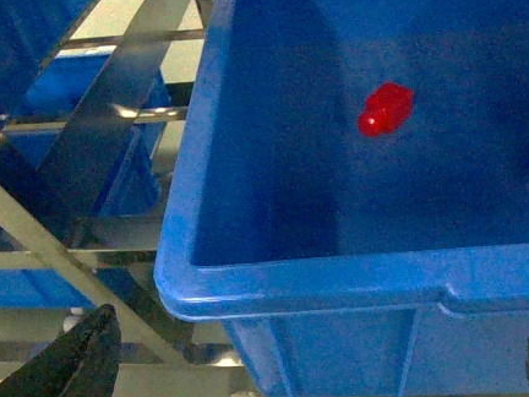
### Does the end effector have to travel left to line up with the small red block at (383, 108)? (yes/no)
No.

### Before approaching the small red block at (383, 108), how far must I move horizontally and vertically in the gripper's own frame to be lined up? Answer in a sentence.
The sideways and vertical offset from the gripper's axis to the small red block at (383, 108) is 94 mm to the right and 87 mm down.

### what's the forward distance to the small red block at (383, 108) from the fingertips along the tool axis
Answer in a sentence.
Along the gripper's pointing direction, the small red block at (383, 108) lies ahead of the fingertips by 404 mm.

